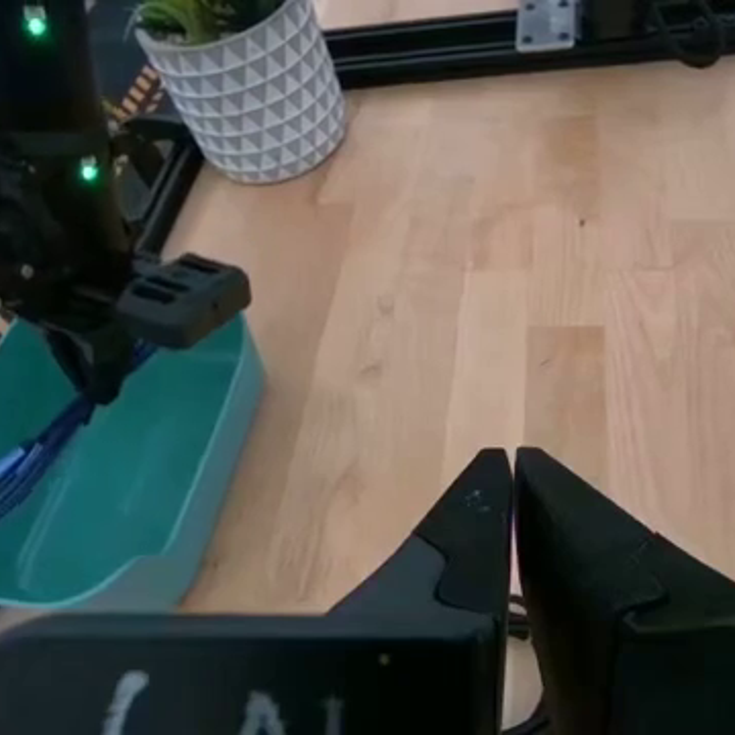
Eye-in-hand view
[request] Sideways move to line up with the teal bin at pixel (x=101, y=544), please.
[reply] 8.5 inches left
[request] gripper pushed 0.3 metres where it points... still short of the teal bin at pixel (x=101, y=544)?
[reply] no
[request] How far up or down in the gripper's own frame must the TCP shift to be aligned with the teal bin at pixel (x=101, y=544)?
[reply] 6.7 inches down
